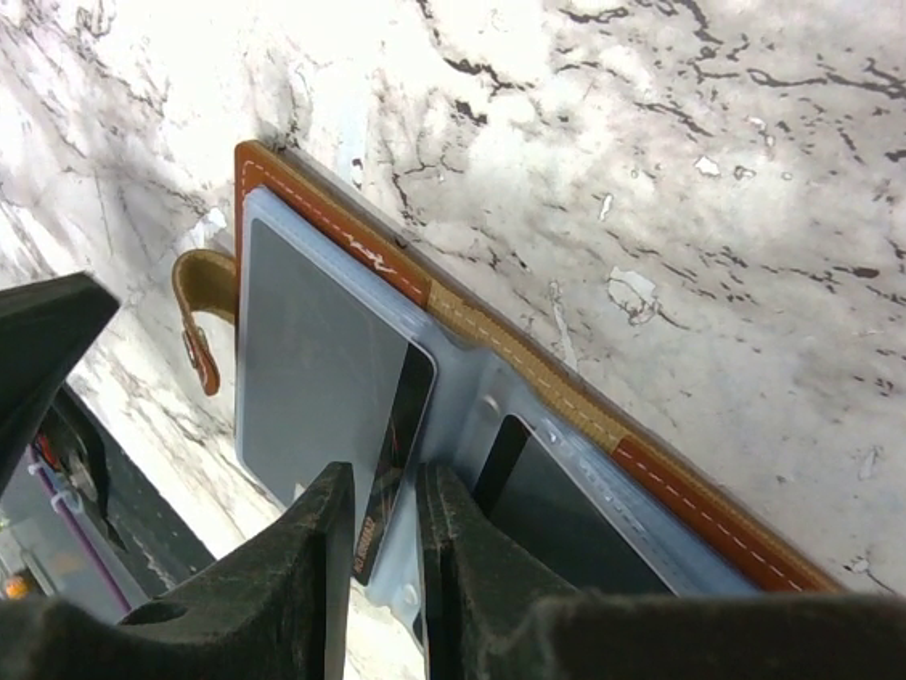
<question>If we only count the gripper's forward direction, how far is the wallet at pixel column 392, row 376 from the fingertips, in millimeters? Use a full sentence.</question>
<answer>The gripper's remaining advance to be level with the wallet at pixel column 392, row 376 is 9 millimeters.</answer>
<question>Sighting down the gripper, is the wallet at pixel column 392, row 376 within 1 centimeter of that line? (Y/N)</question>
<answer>N.</answer>
